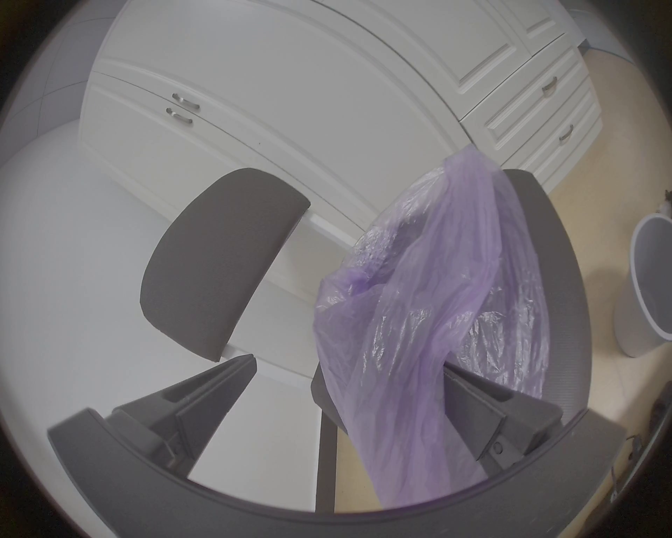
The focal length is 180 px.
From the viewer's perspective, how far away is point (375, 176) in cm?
43.6

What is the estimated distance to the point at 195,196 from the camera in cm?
46.6

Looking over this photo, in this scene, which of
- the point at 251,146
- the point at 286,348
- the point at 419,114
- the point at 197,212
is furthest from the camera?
the point at 286,348

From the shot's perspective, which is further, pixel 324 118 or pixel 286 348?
pixel 286 348

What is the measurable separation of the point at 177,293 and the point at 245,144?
39.2 cm

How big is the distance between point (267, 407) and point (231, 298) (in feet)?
1.925

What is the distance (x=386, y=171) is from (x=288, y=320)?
79.9 cm

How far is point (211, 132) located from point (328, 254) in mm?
507

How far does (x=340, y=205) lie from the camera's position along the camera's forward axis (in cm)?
49.3

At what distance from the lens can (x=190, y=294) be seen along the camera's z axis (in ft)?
0.804

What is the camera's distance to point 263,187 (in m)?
0.353

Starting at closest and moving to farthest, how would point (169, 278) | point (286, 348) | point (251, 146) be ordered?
point (169, 278) < point (251, 146) < point (286, 348)

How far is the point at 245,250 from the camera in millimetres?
308

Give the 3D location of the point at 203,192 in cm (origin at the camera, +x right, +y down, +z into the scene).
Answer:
(-27.1, -15.8, 30.2)

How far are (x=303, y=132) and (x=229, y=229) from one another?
0.955 ft

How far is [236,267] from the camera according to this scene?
0.293 meters

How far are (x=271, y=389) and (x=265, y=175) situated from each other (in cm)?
76.3

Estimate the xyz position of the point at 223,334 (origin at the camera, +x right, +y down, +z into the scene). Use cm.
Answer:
(-18.5, 10.6, 26.0)

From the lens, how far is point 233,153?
15.48 inches

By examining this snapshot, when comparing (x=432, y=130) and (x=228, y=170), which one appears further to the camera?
(x=228, y=170)

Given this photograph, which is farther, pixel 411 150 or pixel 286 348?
pixel 286 348

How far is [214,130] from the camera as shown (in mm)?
347

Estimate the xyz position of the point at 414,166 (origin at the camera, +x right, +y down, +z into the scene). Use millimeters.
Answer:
(205, -270, 410)
